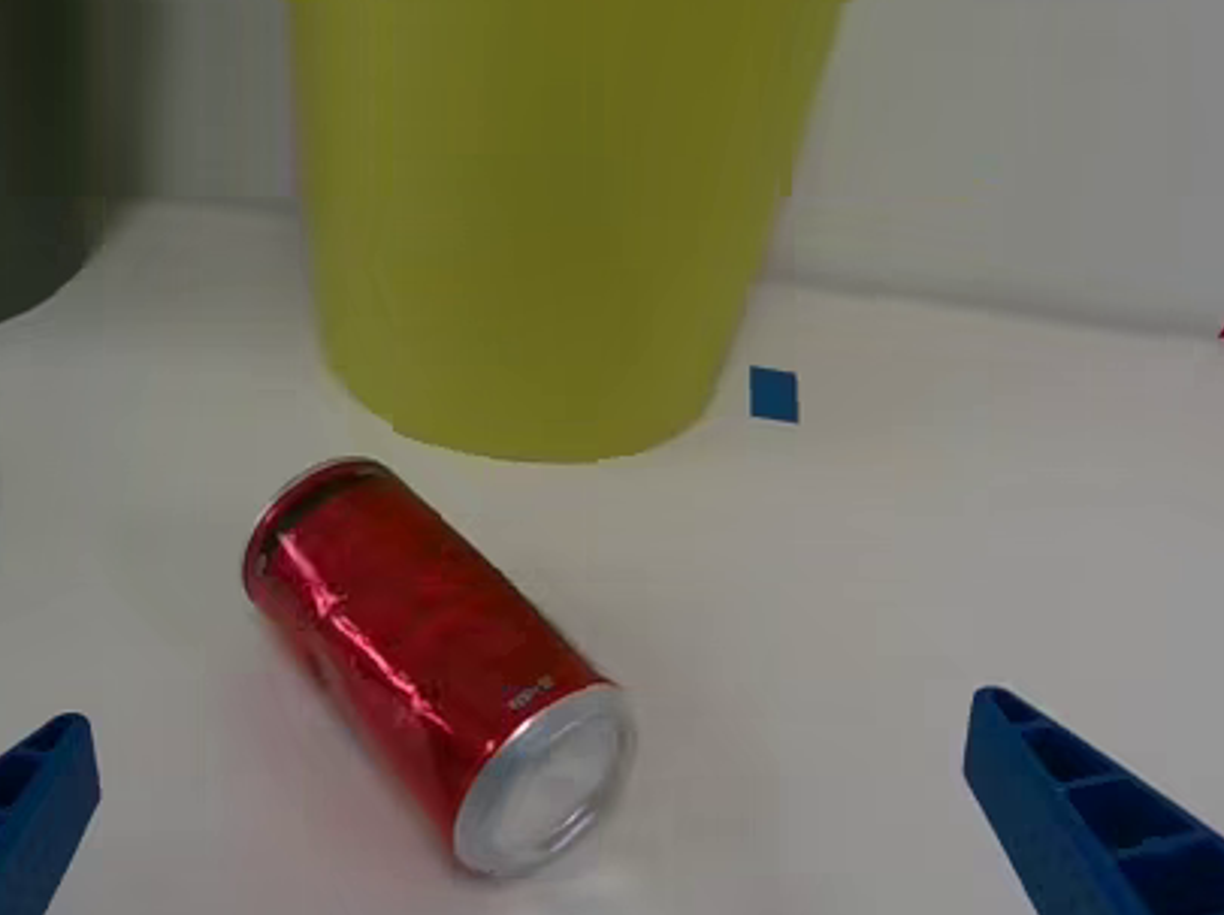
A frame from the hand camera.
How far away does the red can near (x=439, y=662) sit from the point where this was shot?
I'd say 0.264 meters.

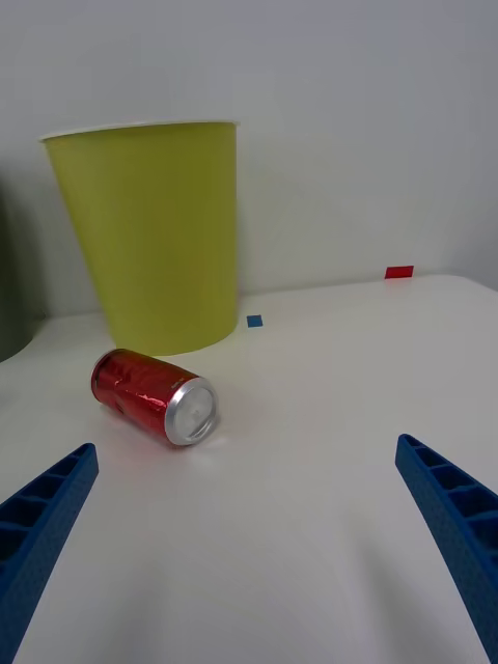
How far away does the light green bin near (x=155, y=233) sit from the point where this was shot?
I'd say 0.389 meters.

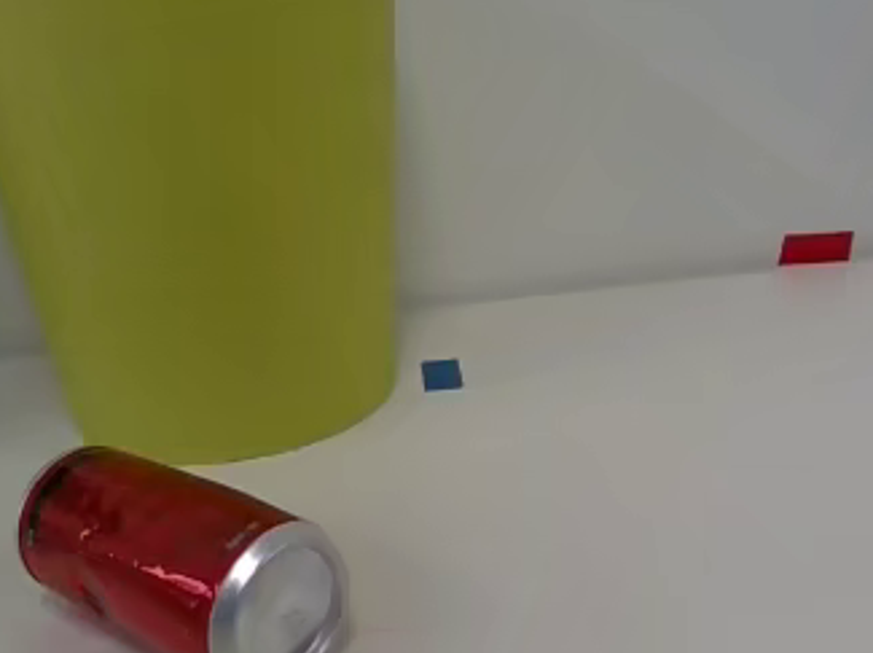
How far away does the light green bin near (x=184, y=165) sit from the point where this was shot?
I'd say 0.391 meters.

